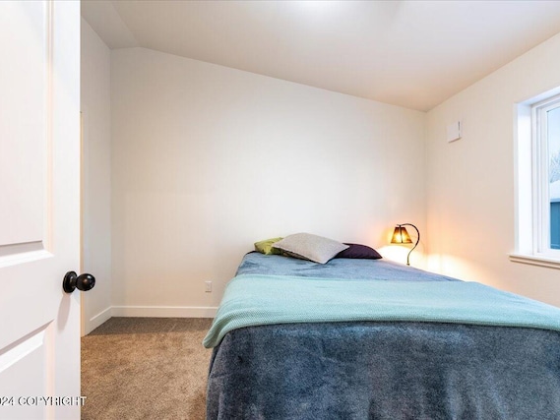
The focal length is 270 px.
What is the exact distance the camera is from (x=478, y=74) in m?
2.20

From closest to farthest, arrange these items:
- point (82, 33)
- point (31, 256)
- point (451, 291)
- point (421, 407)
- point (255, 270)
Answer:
1. point (31, 256)
2. point (421, 407)
3. point (451, 291)
4. point (255, 270)
5. point (82, 33)

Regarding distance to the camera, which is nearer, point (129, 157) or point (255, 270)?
point (255, 270)

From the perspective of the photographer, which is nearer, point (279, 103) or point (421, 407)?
point (421, 407)

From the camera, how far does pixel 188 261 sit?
279 centimetres

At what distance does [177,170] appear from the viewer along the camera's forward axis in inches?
110

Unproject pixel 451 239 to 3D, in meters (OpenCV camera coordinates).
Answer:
(1.73, 0.30, 2.63)

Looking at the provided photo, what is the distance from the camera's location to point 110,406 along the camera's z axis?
4.82 feet

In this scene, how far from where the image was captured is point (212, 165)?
2821 mm

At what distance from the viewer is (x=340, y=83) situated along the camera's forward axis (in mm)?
2764

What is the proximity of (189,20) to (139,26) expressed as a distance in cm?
55

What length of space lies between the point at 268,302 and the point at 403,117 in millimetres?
2886

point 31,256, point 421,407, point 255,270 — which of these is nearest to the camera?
point 31,256

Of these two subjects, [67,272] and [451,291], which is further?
[451,291]

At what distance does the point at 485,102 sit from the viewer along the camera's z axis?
2210 millimetres

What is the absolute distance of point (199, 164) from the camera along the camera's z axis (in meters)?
2.81

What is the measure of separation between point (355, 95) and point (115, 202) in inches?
109

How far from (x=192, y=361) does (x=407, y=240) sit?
2288mm

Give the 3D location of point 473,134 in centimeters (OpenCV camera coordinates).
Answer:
(175, -68, 234)

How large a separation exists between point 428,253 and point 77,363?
10.5 feet

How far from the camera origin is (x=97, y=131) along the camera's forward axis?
258 centimetres

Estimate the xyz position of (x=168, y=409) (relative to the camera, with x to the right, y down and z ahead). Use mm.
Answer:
(-576, 1043, 1437)

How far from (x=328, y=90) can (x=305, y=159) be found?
83cm
